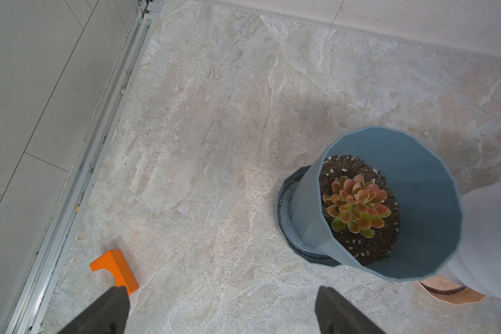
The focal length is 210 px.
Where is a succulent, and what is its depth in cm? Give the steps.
Pixel: (356, 208)
Edges: (338, 231), (374, 182)
Size in the image = √((374 - 338)² + (231 - 182)²) = 61 px
Real size ≈ 6.4 cm
Distance = focal length × real size / size in the image = 210 × 6.4 / 61 = 22.0 cm
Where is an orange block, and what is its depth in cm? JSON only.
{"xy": [110, 261], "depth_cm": 26.6}
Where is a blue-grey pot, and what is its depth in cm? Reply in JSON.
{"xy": [421, 182], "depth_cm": 22.7}
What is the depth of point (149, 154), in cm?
33.7
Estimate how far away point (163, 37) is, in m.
0.40
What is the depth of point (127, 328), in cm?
27.4
